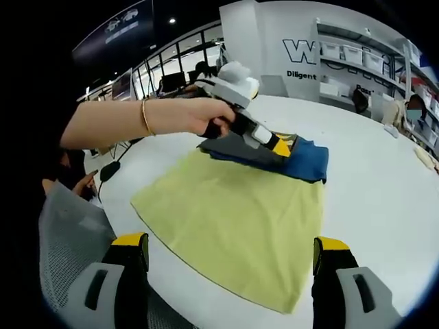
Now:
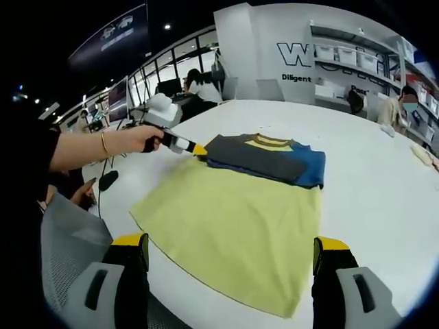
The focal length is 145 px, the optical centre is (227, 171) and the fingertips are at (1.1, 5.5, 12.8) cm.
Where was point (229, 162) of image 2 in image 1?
[233, 154]
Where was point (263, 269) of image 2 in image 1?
[264, 263]
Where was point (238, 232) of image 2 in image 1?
[240, 224]
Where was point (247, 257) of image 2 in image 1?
[248, 250]
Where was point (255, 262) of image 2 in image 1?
[256, 255]
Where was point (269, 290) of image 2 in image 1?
[269, 284]
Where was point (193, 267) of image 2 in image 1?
[195, 259]
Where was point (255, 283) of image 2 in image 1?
[256, 276]
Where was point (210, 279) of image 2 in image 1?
[212, 272]
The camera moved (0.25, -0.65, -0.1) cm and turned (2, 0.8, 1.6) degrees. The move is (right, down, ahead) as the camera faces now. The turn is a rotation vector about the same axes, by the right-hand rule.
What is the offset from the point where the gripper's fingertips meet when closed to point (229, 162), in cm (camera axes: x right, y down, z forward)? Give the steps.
In image 1: (233, 154)
Lens distortion: small
Corrected for the turn = (233, 154) rotated by (-2, -0.8, -1.6) degrees = (231, 159)
Shift in y = 159 - 162 = -3 px, too small to triangulate
Depth: about 36.2 cm
Right of the camera = (x - centre x) * depth / focal length = (229 - 227) * 36.2 / 145 = 0.5 cm
Down from the camera = (y - centre y) * depth / focal length = (162 - 171) * 36.2 / 145 = -2.2 cm
From the fingertips = (right, down, depth) - fingertips = (0.5, -2.2, 36.2) - (1.1, 5.5, 12.8) = (-0.6, -7.7, 23.4) cm
Between the fingers? no
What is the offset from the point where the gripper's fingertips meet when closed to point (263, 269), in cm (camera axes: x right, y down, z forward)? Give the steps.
In image 1: (264, 263)
Lens distortion: too large to triangulate
Depth: about 15.9 cm
Right of the camera: about 4.9 cm
Down from the camera: about 13.3 cm
From the fingertips = (right, down, depth) - fingertips = (4.9, 13.3, 15.9) - (1.1, 5.5, 12.8) = (3.8, 7.8, 3.1) cm
Between the fingers? no
